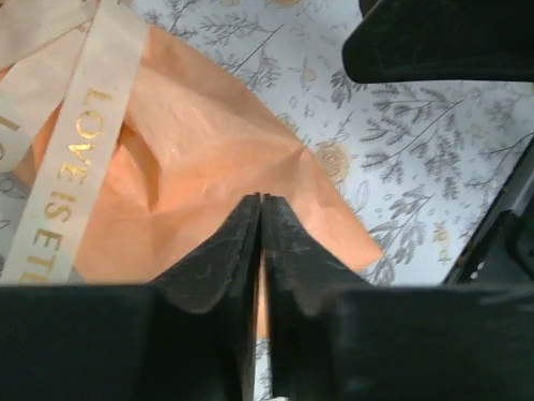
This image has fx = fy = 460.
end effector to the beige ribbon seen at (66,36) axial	0.08 m
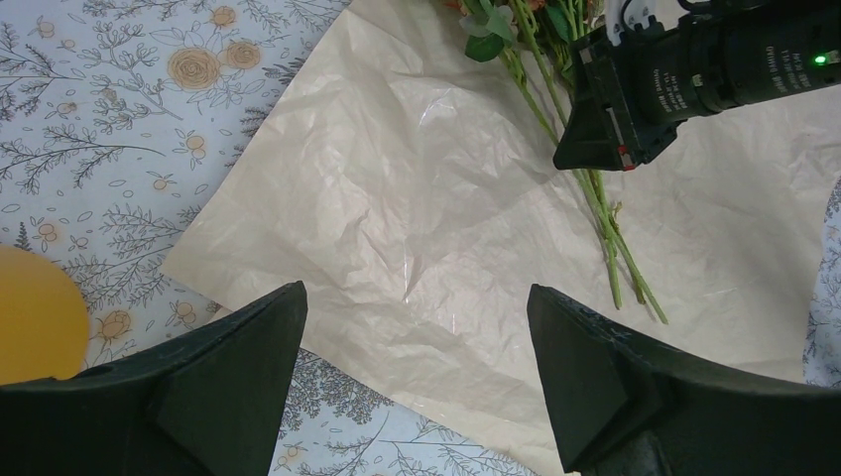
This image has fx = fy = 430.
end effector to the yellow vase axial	0.05 m
